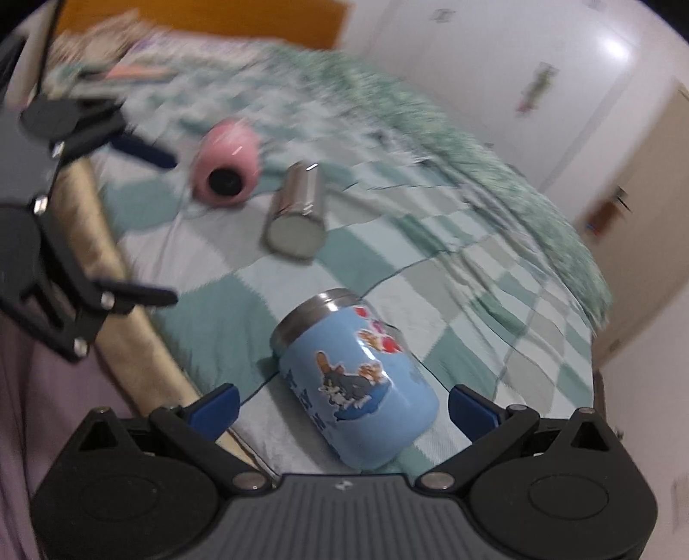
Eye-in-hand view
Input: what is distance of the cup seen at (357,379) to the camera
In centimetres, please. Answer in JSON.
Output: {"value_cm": 19.5}
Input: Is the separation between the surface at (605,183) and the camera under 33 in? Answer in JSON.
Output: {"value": false}
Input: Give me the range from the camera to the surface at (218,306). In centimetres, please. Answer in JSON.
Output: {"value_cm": 26.0}
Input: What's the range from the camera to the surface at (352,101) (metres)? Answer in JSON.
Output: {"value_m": 1.016}
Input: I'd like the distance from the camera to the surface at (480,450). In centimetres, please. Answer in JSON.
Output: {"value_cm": 6.8}
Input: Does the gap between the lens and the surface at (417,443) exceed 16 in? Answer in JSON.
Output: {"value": false}
